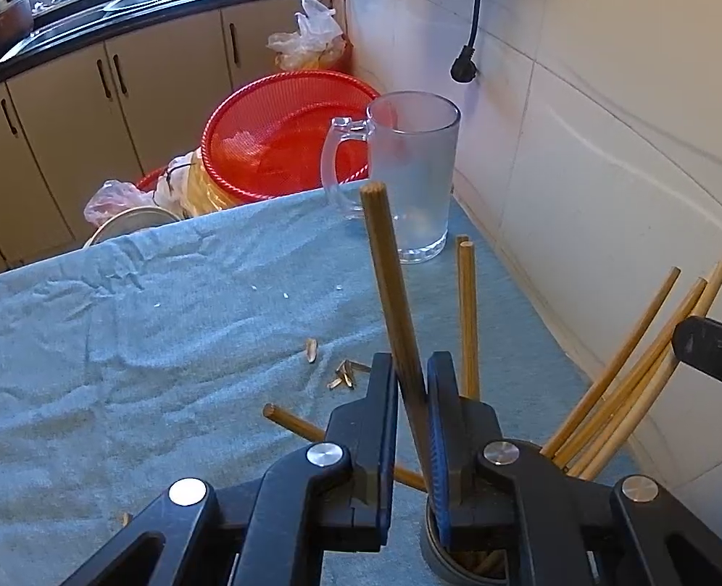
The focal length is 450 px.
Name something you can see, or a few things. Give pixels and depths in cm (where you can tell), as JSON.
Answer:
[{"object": "glass mug", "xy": [413, 174]}, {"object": "metal holder", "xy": [453, 558]}, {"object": "blue cloth", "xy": [127, 348], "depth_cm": 38.0}]

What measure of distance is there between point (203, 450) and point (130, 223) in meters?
0.617

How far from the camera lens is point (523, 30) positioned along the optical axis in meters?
0.434

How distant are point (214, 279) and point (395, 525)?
28.6 centimetres

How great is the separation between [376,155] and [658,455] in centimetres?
45.7

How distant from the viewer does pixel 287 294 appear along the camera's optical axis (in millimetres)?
421

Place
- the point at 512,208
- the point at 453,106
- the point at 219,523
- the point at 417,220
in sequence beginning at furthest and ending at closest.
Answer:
the point at 512,208 > the point at 417,220 > the point at 453,106 > the point at 219,523

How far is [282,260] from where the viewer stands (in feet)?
1.475

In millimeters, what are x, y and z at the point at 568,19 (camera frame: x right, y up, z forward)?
(208, 280, 357)

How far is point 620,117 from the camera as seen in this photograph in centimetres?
34.6

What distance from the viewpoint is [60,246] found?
4.725 feet

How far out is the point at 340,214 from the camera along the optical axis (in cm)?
48.8

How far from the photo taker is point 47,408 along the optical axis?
33.5 centimetres

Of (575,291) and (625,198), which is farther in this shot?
(575,291)

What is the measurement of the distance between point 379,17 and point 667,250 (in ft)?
2.620

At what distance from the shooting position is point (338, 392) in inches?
13.98

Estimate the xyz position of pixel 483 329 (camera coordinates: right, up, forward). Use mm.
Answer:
(109, -34, 390)

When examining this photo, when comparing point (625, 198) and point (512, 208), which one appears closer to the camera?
point (625, 198)
